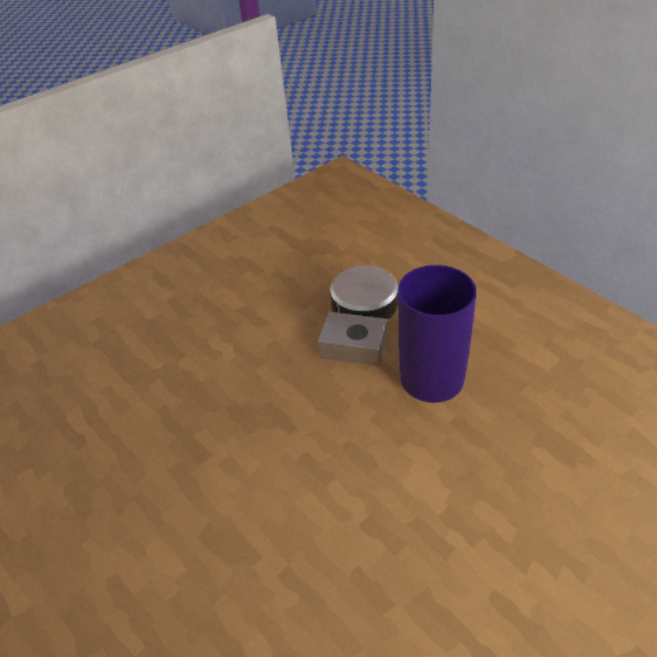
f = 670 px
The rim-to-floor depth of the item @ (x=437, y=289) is 0.13 m.
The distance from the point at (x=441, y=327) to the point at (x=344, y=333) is 0.16 m.
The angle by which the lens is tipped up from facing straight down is 46 degrees.
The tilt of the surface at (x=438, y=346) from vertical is 1 degree.
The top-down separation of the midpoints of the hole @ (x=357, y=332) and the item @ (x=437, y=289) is 0.10 m.
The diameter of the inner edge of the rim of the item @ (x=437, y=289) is 0.07 m.
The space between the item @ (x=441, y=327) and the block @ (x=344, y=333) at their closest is 0.03 m.
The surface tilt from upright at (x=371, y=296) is 90 degrees.
